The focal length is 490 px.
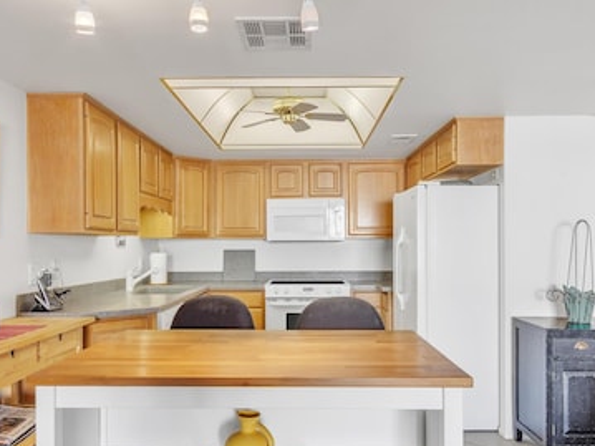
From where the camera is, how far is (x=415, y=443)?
5.10 ft

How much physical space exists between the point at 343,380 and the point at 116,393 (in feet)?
1.95

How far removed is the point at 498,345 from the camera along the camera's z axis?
337 centimetres

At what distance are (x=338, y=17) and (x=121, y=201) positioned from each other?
7.16 feet

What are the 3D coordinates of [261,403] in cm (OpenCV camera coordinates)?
(-9, 47, 124)

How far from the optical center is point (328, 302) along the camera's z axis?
2.34 m

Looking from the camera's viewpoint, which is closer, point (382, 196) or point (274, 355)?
point (274, 355)

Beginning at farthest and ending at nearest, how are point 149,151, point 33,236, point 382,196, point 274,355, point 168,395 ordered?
1. point 382,196
2. point 149,151
3. point 33,236
4. point 274,355
5. point 168,395

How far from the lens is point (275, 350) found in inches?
63.1

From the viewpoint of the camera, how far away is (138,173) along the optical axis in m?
3.84

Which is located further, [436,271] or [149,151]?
[149,151]

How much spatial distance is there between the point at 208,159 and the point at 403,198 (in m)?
2.15

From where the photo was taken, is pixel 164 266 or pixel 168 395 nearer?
pixel 168 395

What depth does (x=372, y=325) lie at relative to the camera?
2.25 m

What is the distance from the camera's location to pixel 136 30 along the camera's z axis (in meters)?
2.11

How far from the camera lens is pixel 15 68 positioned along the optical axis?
2558 mm

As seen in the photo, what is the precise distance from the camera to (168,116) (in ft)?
11.4

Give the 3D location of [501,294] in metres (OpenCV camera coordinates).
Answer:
(1.44, 0.51, 3.38)

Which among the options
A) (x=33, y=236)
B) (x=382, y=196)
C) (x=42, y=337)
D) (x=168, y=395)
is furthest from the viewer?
(x=382, y=196)

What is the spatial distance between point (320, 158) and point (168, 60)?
2.60m

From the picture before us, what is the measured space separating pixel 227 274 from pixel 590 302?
3.55 meters

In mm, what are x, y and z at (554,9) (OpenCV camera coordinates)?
(957, -788, 1871)

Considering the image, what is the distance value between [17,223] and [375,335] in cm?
216
